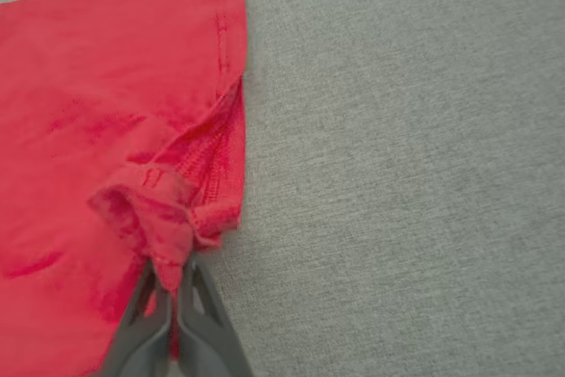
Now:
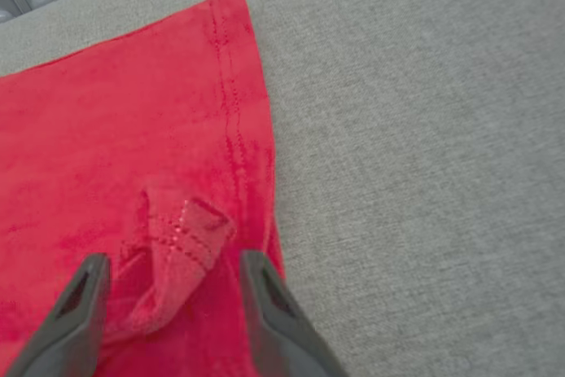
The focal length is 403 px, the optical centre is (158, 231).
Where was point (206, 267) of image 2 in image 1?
[196, 71]
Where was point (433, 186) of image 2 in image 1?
[338, 35]
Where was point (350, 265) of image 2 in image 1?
[282, 76]
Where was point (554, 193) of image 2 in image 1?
[408, 36]
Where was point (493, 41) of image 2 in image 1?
out of view
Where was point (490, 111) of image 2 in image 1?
out of view
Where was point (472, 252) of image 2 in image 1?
[354, 66]
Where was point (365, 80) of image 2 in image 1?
out of view
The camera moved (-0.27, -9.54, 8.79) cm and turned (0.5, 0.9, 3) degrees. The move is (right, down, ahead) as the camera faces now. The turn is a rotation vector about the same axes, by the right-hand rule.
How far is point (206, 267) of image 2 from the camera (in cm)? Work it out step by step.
Match in image 1: (196, 71)
Lens distortion: small
Without the rotation = (196, 71) rotated by (-0.5, -0.9, -3) degrees = (181, 74)
Disparity in y = 74 - 267 = -193 px
Pixels from centre = 74 - 231 = -157 px
Depth = (focal length · move down - pixels from centre · move ahead) / disparity = (403 · (-9.54) - (-157) · 8.79) / (-193) = (-3844.62 - (-1380.03)) / (-193) = -2464.59 / (-193) = 12.8 cm
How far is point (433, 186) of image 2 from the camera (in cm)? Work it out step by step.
Match in image 1: (338, 35)
Lens distortion: small
Without the rotation = (338, 35) rotated by (-0.5, -0.9, -3) degrees = (319, 32)
Disparity in y = 32 - 186 = -154 px
Pixels from centre = 32 - 231 = -199 px
Depth = (focal length · move down - pixels from centre · move ahead) / disparity = (403 · (-9.54) - (-199) · 8.79) / (-154) = (-3844.62 - (-1749.21)) / (-154) = -2095.41 / (-154) = 13.6 cm
